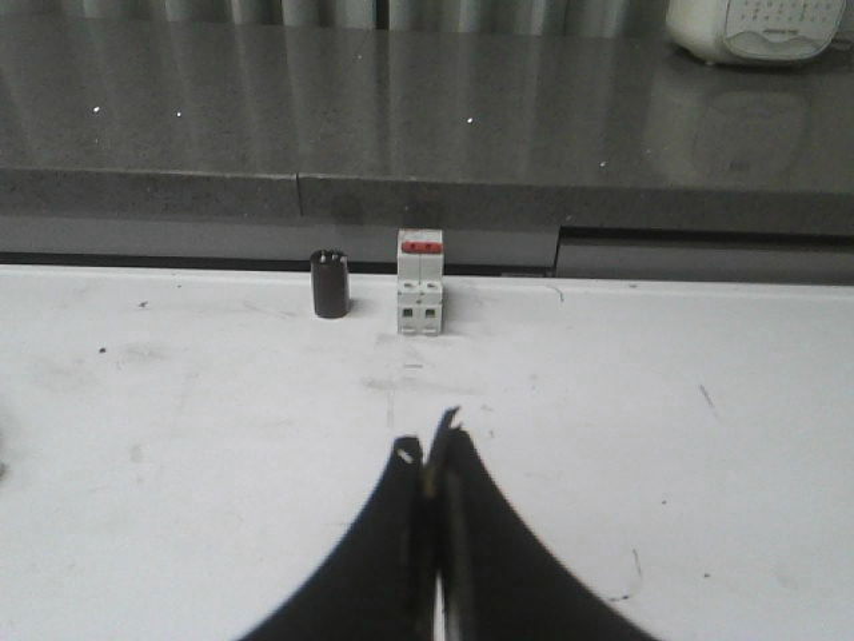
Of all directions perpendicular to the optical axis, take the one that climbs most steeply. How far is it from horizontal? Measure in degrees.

56

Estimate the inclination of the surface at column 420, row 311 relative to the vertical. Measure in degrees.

3

